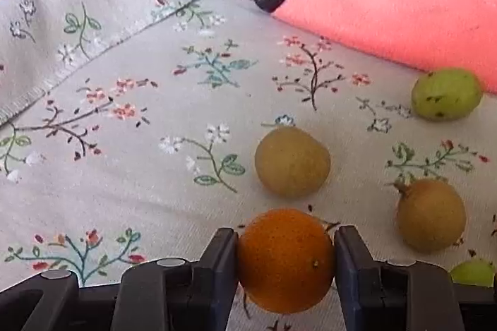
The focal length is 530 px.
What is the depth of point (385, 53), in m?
0.284
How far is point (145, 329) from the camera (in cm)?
7.6
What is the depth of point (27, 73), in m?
0.236
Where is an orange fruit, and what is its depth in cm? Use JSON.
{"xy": [284, 260], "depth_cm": 13.2}
